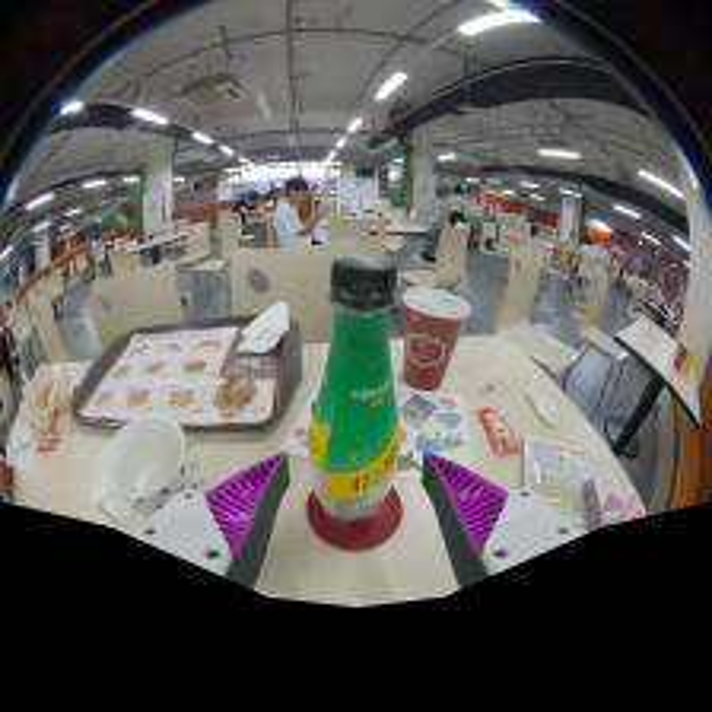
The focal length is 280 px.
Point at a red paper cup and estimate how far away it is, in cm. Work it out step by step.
Location: (433, 335)
Opposite edges: (405, 338), (456, 338)
Span in pixels = 456 - 405 = 51 px
Physical span: about 6.5 cm
Distance from the camera = focal length * physical span / span in pixels = 280 * 6.5 / 51 = 35.7 cm
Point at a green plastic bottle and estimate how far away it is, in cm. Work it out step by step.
Location: (354, 376)
Opposite edges: (322, 389), (392, 389)
Span in pixels = 392 - 322 = 70 px
Physical span: about 3.3 cm
Distance from the camera = focal length * physical span / span in pixels = 280 * 3.3 / 70 = 13.2 cm
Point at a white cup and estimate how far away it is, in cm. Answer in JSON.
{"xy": [144, 465], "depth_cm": 19.5}
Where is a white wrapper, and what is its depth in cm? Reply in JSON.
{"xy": [561, 478], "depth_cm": 23.8}
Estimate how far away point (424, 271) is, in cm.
199.8
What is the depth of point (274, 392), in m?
0.352
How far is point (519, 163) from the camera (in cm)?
477.0
